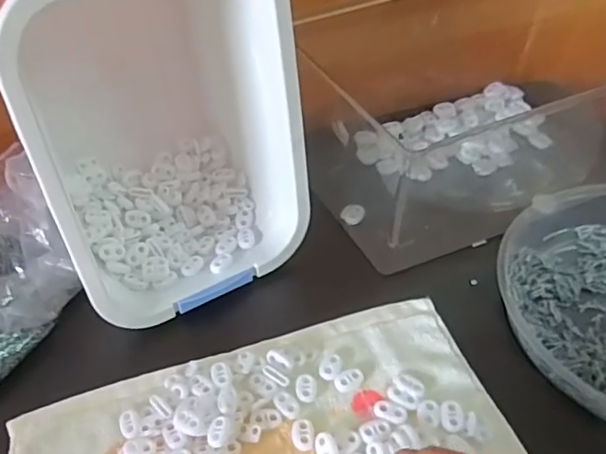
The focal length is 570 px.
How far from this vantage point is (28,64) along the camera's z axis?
16.76 inches

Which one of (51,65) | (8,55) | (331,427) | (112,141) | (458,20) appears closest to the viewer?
(8,55)

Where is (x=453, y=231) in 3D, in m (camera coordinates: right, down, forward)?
(0.131, 0.006, 0.531)

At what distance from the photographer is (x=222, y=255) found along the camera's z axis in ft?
1.575

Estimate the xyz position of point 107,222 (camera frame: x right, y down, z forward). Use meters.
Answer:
(-0.169, -0.004, 0.473)

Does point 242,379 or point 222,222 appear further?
point 222,222

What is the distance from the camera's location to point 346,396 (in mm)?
407

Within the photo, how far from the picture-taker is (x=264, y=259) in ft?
1.579

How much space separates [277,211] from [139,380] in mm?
181

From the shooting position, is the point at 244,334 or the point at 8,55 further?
the point at 244,334

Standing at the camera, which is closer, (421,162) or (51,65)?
(51,65)

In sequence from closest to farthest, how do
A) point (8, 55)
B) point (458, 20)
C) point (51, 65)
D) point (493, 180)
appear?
1. point (8, 55)
2. point (51, 65)
3. point (493, 180)
4. point (458, 20)

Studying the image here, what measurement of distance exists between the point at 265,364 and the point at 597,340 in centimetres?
24.6

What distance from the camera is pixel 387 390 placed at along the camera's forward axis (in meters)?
0.410

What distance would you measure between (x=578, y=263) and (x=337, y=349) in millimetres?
222

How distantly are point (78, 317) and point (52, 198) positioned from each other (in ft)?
0.454

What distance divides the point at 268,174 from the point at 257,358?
0.513ft

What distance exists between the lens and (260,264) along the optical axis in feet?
1.573

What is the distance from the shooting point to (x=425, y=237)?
52.6 centimetres

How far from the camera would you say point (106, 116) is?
18.91 inches

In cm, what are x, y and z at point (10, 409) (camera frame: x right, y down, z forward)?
(-22.8, 14.2, 40.5)

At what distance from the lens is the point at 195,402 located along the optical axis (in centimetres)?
38.1

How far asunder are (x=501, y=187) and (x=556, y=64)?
0.216 metres
